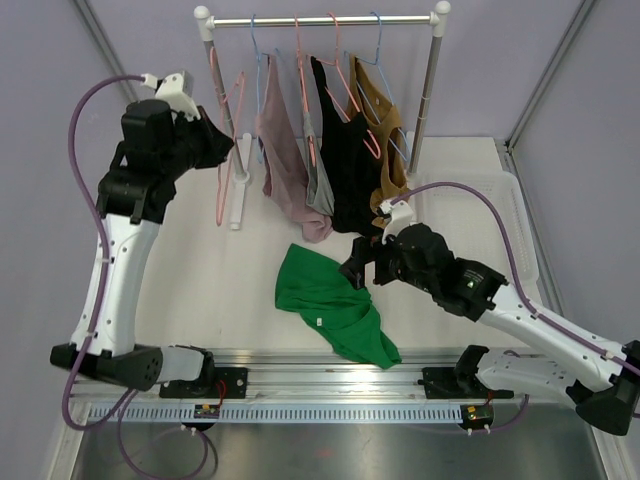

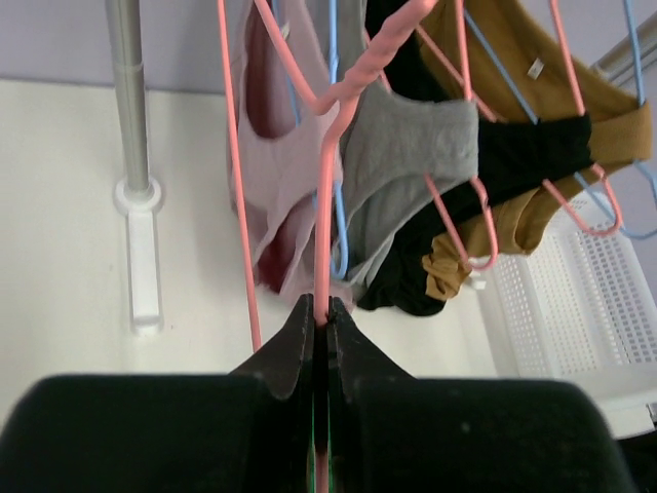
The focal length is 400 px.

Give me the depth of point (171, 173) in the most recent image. Its depth is about 0.57 m.
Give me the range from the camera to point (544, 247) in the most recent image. The depth is 0.77 m.
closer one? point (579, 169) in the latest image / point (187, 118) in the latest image It looks like point (579, 169) in the latest image is nearer.
